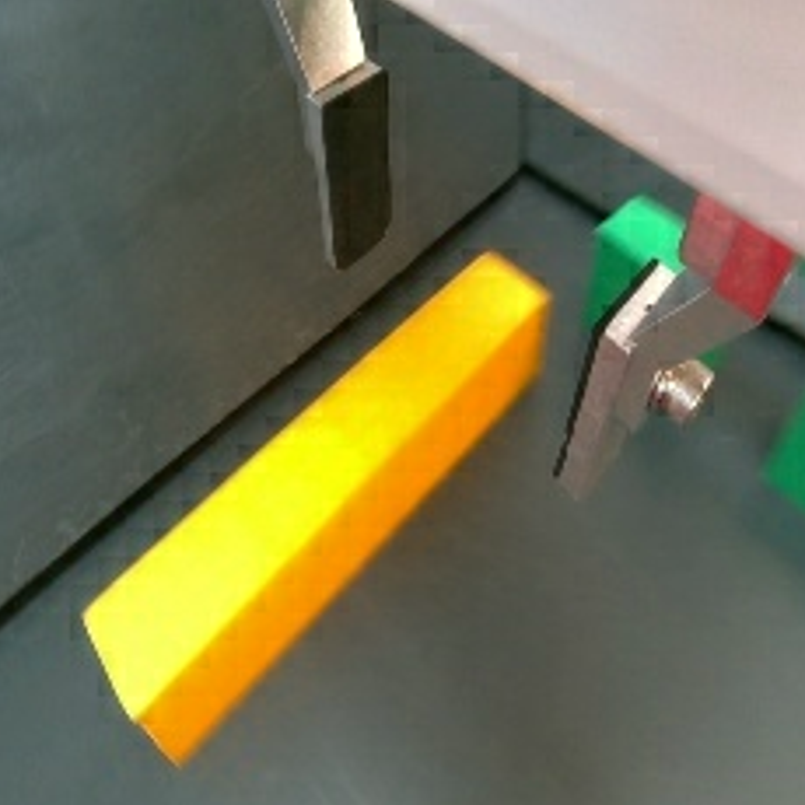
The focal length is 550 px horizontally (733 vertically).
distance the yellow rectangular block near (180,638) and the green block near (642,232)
~22.5 cm.
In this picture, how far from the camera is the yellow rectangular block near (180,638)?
~17.2 cm.
